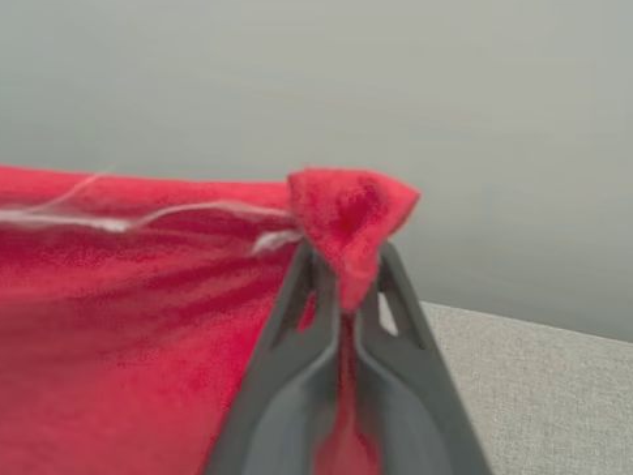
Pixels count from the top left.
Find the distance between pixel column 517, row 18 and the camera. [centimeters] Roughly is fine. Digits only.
48
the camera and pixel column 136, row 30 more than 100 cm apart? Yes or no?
No.
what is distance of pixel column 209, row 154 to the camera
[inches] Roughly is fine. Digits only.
28
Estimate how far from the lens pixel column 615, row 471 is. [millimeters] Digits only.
402
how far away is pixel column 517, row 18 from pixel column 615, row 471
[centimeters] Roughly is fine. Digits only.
32
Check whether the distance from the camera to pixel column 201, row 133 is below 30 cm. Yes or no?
No.
